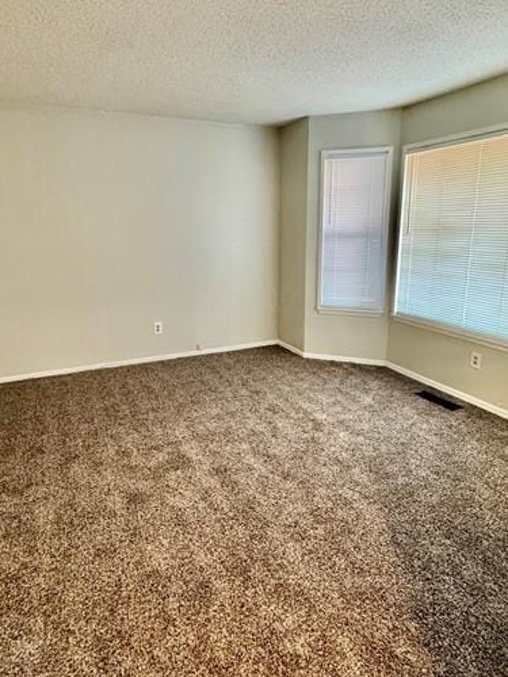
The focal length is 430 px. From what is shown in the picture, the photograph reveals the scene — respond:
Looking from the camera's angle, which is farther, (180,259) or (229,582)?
(180,259)

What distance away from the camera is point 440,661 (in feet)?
4.71

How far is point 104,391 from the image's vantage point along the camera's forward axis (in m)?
3.54

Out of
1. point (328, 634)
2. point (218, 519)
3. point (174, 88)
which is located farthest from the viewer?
point (174, 88)

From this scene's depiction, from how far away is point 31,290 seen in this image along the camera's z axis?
12.2 feet

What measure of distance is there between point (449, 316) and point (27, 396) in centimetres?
345

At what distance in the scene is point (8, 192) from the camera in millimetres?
3465

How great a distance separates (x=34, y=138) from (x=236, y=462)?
3091 millimetres

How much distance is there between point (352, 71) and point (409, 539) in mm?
2737

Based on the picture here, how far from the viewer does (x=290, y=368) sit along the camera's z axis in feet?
13.4

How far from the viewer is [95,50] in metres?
2.34

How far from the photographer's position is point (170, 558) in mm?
1839

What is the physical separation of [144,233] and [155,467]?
2.38 metres

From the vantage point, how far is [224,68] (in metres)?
2.63

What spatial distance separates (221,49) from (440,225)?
83.7 inches

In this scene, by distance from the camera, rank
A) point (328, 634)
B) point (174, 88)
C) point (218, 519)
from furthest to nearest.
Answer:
point (174, 88)
point (218, 519)
point (328, 634)

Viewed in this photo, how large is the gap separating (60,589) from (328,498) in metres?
1.24

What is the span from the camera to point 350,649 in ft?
4.83

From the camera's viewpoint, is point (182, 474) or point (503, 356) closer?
point (182, 474)

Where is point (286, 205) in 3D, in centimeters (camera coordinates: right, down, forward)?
(34, -142, 442)

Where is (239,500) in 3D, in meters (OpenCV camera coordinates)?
(-0.08, 0.80, 2.21)

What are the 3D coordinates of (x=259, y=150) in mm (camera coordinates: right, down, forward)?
(56, -1954, 4315)

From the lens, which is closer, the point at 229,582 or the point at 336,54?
the point at 229,582
